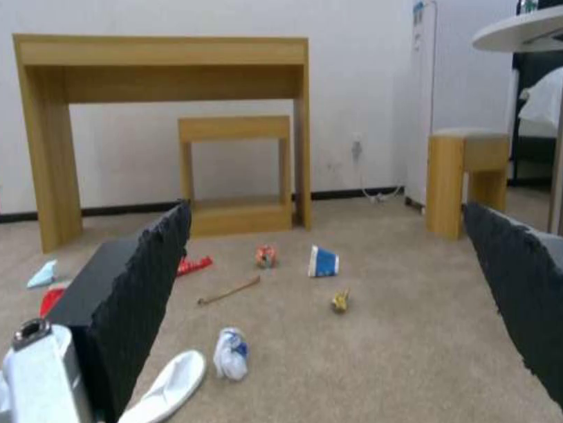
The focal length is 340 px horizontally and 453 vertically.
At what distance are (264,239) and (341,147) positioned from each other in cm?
103.3

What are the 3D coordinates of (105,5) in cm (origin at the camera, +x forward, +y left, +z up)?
(217.8, 111.8, 98.3)

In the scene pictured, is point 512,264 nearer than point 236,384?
Yes

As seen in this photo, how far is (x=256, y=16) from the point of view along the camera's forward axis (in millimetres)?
2298

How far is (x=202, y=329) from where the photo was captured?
1.028m

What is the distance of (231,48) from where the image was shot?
1701mm

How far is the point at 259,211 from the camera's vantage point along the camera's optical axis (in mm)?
1850

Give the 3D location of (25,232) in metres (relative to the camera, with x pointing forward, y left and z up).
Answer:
(2.012, 1.485, -0.094)

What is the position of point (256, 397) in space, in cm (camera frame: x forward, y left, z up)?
(76.9, 5.7, -32.4)

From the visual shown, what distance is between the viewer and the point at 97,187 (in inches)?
90.66

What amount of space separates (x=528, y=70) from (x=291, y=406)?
2.920 metres

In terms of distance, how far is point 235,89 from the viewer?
2.022 metres

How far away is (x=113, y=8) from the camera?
7.167 feet

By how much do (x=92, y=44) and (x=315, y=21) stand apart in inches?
55.72

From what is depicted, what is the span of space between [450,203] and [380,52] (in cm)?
118.3

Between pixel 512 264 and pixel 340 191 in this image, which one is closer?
pixel 512 264

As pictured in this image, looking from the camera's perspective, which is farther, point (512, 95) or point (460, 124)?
point (512, 95)

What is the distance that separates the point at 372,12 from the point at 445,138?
44.29 inches

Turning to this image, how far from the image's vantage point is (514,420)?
0.661 metres

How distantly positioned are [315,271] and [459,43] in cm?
140.9

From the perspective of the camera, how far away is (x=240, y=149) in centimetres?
239.0

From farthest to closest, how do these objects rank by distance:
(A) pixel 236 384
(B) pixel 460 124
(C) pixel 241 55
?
1. (B) pixel 460 124
2. (C) pixel 241 55
3. (A) pixel 236 384

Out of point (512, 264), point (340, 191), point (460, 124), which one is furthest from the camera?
point (340, 191)
